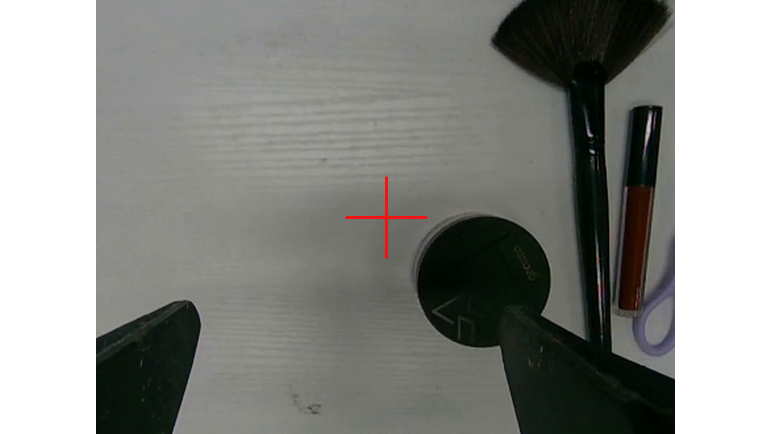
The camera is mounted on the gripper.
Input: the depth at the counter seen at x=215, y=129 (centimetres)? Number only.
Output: 25.1
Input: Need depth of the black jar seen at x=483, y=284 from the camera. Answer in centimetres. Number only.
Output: 23.5
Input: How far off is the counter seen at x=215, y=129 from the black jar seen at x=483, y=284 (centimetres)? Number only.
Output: 14.8
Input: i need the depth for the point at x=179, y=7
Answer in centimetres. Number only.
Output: 24.6
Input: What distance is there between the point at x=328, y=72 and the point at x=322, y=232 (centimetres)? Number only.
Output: 7.7
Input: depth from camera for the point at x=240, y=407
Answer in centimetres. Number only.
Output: 26.3
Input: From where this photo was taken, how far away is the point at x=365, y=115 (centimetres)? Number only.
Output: 25.4
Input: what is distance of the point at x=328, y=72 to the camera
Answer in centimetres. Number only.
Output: 25.2
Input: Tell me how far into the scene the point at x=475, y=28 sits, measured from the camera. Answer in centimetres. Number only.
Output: 25.3
